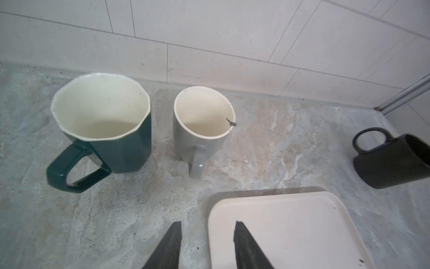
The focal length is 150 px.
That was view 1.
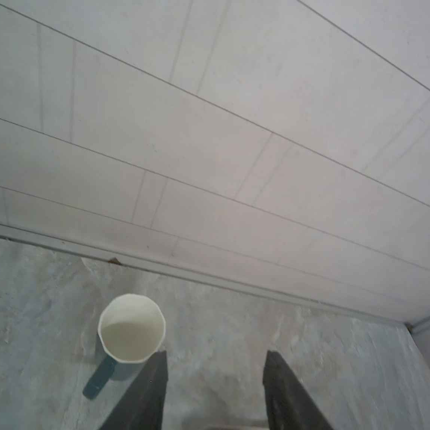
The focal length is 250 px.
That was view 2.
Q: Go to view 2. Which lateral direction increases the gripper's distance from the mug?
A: Right.
